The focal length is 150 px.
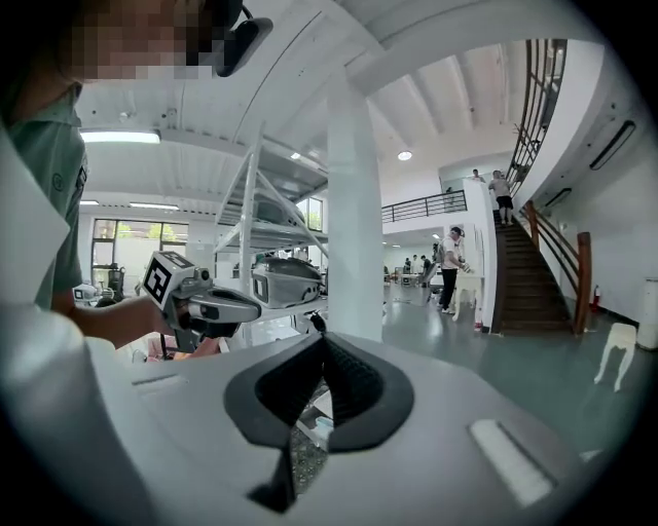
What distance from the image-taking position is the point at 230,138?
1573 mm

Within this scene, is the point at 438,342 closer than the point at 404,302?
Yes

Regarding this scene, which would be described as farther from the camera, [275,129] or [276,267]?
[275,129]

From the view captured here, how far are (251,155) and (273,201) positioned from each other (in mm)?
273

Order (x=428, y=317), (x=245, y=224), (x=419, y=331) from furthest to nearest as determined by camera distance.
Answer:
(x=428, y=317) → (x=419, y=331) → (x=245, y=224)

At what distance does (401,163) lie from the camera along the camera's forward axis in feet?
17.791

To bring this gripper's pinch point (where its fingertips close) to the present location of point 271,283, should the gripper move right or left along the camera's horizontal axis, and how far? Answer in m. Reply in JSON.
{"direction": "left", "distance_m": 0.282}

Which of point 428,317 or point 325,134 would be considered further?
point 428,317

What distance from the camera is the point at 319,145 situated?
1956 millimetres

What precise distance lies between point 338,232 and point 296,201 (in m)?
0.798

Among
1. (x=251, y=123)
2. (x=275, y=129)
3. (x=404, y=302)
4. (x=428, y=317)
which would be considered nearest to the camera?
(x=251, y=123)

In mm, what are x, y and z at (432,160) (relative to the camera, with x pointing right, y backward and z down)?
(4139, -4899, -3903)

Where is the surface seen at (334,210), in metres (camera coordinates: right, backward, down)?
(0.037, -0.852, -0.275)

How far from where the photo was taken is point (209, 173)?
2.290 metres

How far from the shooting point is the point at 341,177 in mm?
818

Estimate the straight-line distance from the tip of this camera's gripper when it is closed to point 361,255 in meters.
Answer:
0.661

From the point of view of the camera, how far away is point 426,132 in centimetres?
342.4

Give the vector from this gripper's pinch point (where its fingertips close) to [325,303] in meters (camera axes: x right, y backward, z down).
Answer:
(-0.010, -0.850, 0.229)

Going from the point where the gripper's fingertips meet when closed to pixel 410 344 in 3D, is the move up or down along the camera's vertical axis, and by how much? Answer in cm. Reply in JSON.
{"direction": "down", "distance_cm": 97.2}

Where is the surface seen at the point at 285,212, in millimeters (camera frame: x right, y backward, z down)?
(-254, -885, -277)

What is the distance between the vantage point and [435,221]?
5.108m

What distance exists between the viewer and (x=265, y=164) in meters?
0.869

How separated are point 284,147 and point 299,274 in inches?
29.33

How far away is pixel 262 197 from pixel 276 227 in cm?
20.9

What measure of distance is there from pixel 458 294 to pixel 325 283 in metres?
2.429

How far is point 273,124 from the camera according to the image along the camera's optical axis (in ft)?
4.884

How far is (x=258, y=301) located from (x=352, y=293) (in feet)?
1.798
